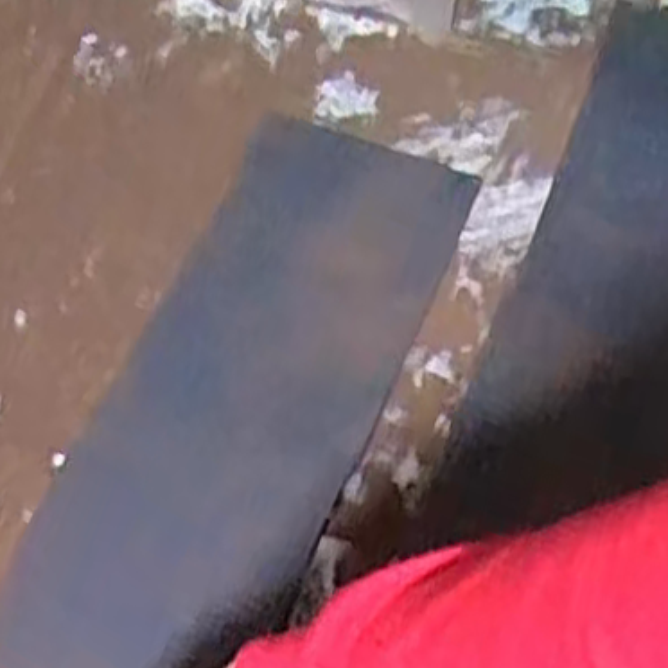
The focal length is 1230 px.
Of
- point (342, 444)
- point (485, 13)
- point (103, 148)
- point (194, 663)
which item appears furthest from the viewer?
point (485, 13)

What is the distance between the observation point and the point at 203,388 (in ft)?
1.86

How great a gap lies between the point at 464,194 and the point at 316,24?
14.0 centimetres

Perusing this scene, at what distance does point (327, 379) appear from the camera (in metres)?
0.57

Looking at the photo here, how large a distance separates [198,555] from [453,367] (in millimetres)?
152

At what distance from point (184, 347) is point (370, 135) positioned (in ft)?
0.54

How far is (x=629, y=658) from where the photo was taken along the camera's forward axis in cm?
26.6

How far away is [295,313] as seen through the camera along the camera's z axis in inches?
23.06

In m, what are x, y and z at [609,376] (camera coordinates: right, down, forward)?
(0.130, 0.020, 0.588)

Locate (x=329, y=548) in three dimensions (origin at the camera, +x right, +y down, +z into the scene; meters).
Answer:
(-0.002, 0.092, 0.527)

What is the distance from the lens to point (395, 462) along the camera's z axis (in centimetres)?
55.6

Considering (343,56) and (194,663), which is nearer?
(194,663)

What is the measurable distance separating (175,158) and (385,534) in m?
0.22

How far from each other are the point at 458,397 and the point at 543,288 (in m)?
0.07

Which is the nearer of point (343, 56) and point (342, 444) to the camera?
point (342, 444)

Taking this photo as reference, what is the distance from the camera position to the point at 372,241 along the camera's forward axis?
60.5cm

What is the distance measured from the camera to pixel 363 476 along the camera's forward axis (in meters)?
0.55

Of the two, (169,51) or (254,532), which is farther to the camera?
(169,51)

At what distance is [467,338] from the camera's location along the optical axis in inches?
23.36

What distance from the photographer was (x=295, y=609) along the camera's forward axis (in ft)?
1.69

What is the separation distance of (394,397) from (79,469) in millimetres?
147

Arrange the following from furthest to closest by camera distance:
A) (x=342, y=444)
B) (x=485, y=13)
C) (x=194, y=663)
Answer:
1. (x=485, y=13)
2. (x=342, y=444)
3. (x=194, y=663)

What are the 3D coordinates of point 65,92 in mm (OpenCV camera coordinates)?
(-144, -129, 656)
